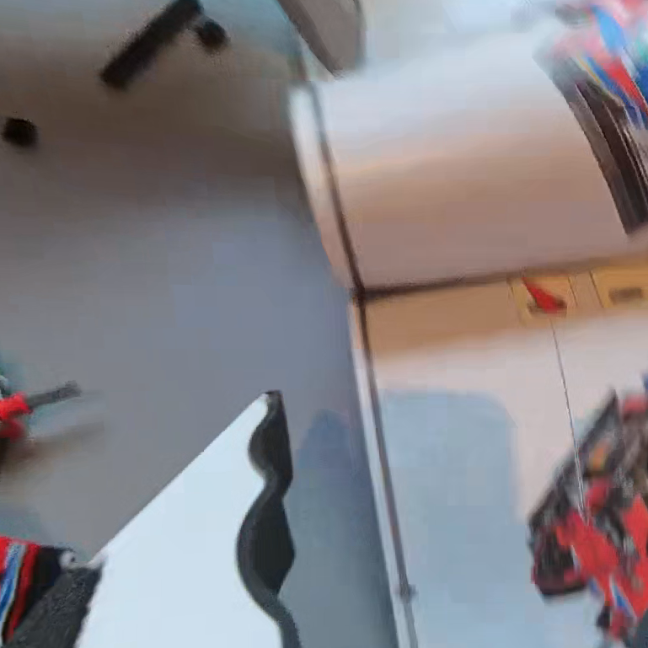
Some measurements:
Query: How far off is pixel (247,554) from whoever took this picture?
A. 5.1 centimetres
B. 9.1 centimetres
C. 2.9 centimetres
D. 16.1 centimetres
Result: B. 9.1 centimetres
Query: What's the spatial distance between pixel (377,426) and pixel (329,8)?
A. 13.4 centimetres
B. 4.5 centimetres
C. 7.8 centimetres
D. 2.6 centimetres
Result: A. 13.4 centimetres
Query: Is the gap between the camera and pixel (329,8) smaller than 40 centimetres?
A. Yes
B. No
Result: A. Yes
